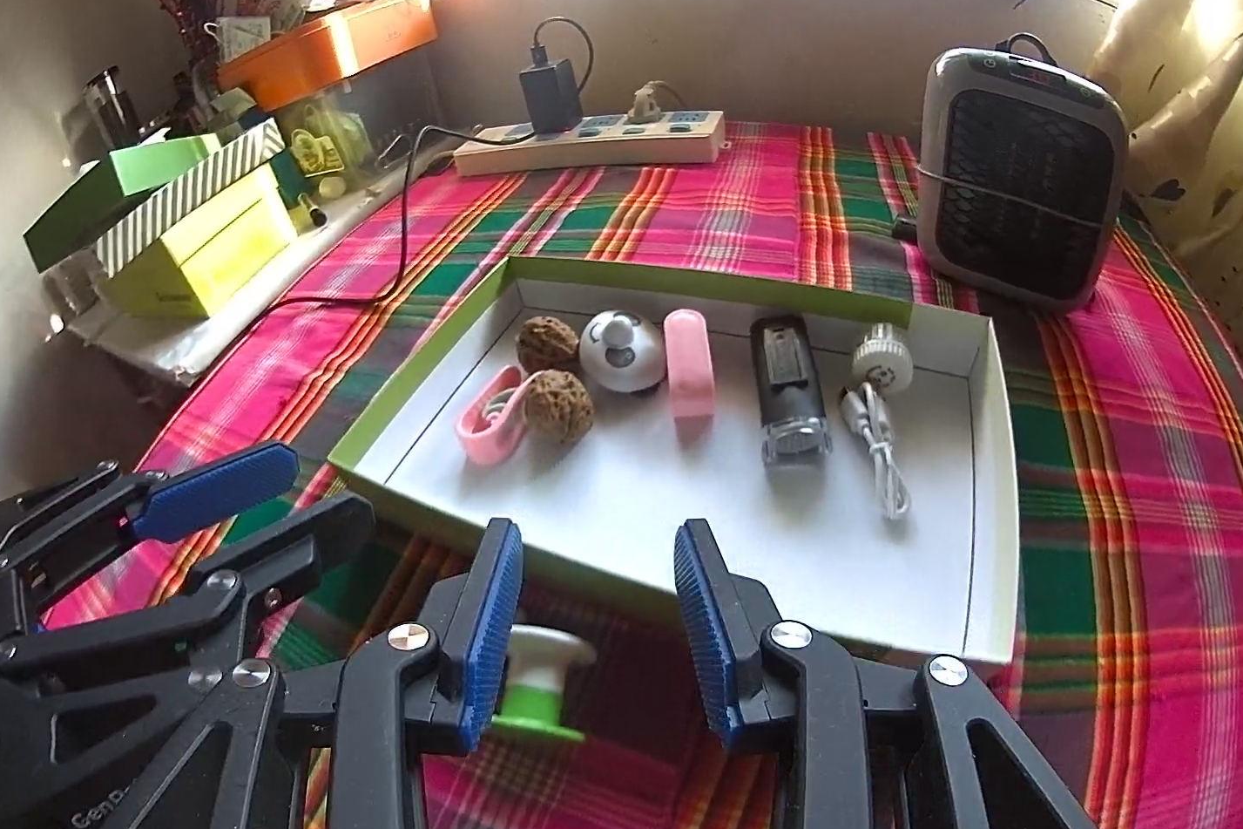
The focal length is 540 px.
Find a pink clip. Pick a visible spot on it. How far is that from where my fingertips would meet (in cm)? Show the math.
Where the fingertips would meet: pixel (596, 548), depth ≈ 12.9 cm
Pink clip: pixel (492, 422), depth ≈ 21.8 cm
Forward = object depth - fingertip depth = 21.8 - 12.9 = 8.9 cm
Right of the fingertips ≈ -4.2 cm
Down from the fingertips ≈ -2.8 cm
Distance = √(forward² + right² + down²) = √(8.9² + (-4.2)² + (-2.8)²) = 10.2 cm
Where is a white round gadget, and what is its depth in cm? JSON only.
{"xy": [884, 359], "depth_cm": 19.0}
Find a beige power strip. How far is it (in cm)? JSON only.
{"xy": [685, 134], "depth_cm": 39.5}
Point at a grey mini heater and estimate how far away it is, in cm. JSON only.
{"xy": [1020, 245], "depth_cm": 20.3}
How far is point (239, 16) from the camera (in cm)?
40.5
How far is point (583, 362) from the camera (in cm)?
23.2
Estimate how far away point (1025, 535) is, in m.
0.149
